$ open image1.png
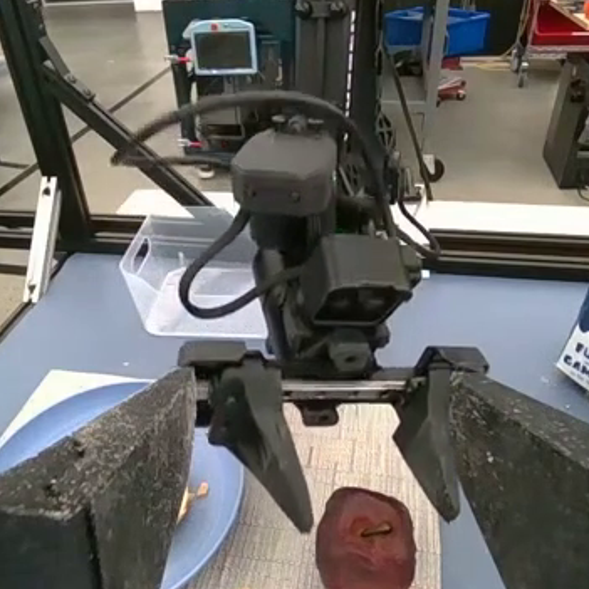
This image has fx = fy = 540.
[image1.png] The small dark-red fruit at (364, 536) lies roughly 224mm from the fingertips.
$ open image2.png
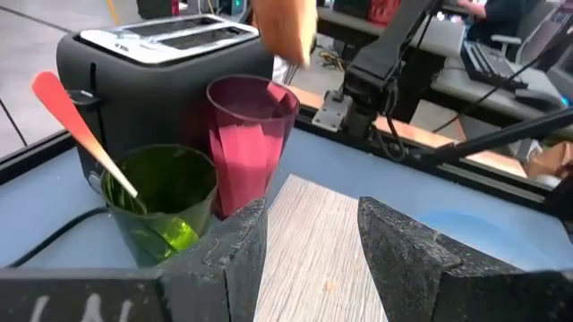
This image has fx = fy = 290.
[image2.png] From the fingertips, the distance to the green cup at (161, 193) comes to 218mm.
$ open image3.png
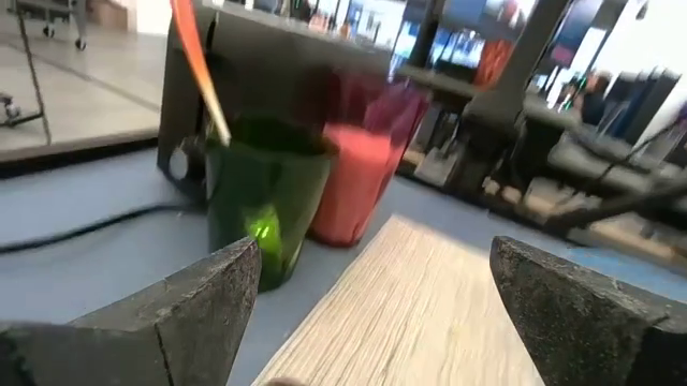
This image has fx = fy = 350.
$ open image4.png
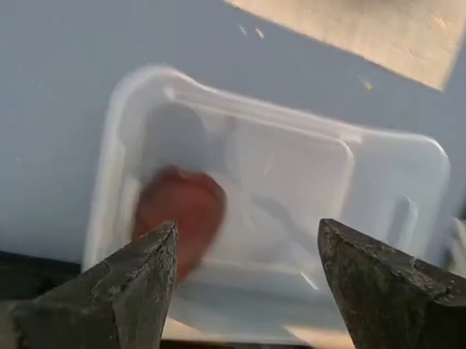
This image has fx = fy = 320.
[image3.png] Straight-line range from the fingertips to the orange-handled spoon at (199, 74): 179mm.
